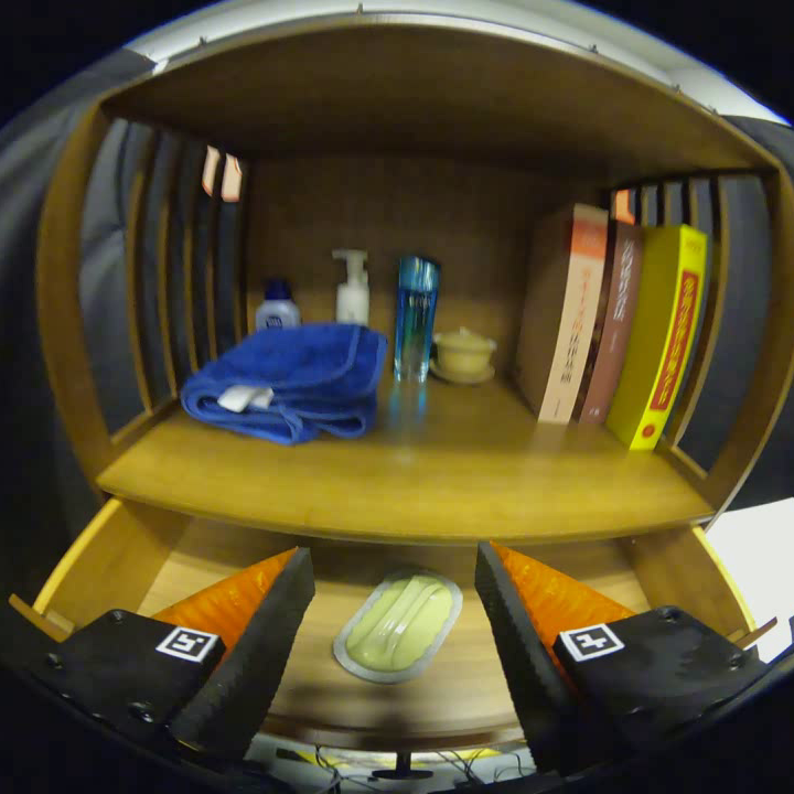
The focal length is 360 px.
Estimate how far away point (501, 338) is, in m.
0.531
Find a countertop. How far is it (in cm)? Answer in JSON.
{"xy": [406, 473], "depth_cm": 28.8}
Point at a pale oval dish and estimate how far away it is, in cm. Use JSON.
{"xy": [399, 626], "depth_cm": 23.8}
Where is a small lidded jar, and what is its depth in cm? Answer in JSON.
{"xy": [464, 352], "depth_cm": 45.3}
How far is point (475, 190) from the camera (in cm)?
42.1
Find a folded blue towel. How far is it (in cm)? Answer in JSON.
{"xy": [290, 382], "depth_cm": 32.0}
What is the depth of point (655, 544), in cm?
28.2
